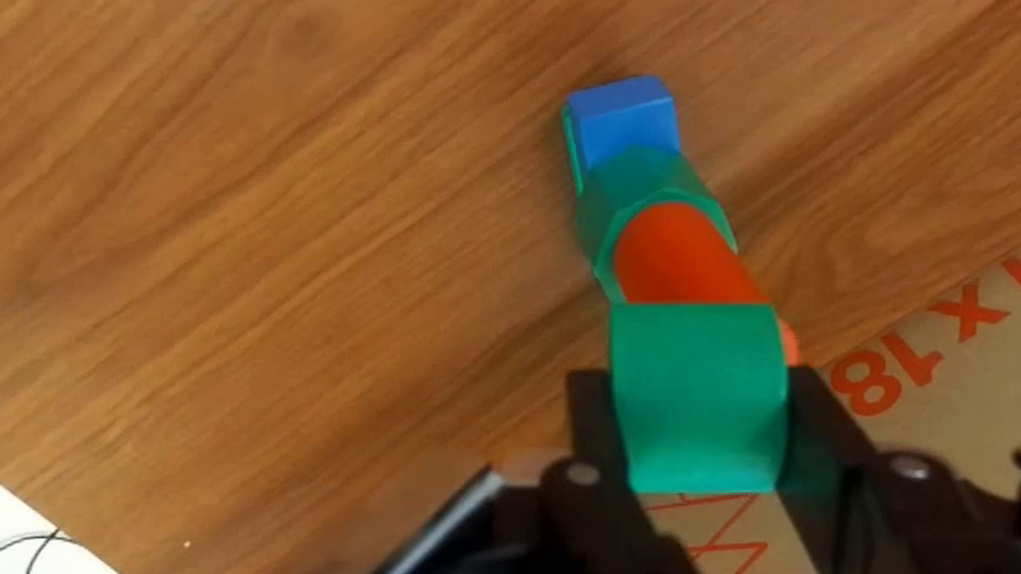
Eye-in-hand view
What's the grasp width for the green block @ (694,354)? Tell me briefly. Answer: My estimate is 2.8 cm.
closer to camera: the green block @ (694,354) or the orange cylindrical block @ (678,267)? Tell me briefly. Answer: Pretty sure it's the green block.
